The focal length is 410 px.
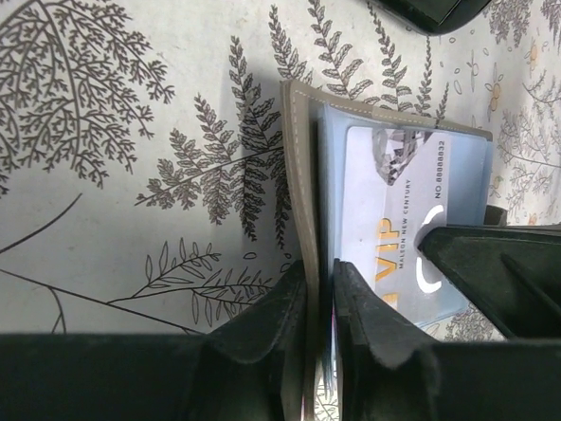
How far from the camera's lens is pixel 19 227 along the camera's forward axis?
0.10 metres

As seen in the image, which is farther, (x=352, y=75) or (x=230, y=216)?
(x=352, y=75)

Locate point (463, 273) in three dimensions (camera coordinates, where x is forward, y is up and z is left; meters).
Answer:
(0.168, -0.027, -0.080)

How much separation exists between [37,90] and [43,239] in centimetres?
3.3

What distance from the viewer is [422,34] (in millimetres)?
176

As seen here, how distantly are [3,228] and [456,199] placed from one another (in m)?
0.17

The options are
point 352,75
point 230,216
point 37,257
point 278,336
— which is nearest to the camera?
point 278,336

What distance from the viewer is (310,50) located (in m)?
0.14

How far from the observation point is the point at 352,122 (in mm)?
138

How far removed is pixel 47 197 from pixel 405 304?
0.14 metres

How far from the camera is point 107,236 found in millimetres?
108

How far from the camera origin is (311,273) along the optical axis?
126 mm

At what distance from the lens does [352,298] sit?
100mm

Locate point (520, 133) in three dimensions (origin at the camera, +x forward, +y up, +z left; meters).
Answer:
(0.266, 0.054, -0.167)

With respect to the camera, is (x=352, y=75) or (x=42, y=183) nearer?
(x=42, y=183)

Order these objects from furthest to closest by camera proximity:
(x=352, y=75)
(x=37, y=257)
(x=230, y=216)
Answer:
(x=352, y=75) > (x=230, y=216) > (x=37, y=257)

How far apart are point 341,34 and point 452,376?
139 mm

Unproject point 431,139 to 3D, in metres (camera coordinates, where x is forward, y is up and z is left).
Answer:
(0.165, 0.030, -0.063)

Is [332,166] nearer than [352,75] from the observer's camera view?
Yes

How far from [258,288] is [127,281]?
0.145 feet

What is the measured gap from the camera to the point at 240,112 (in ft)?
0.41

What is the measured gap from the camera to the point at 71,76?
97 mm
